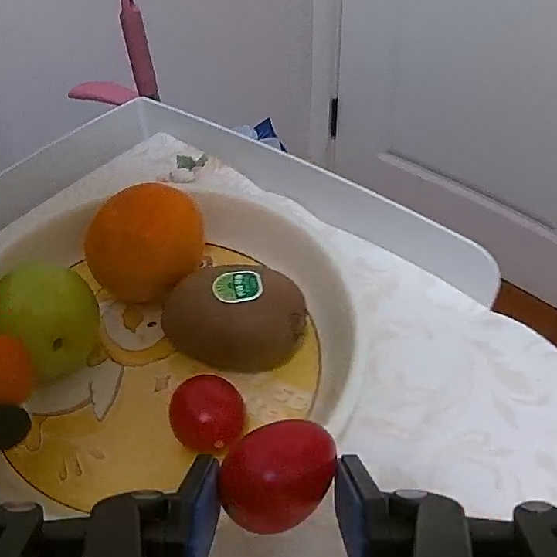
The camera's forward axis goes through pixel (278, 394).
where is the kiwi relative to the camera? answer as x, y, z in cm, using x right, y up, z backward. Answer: -2.0, 0.9, -24.2
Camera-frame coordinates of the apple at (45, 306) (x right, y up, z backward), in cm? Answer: -9.7, 1.3, -23.2
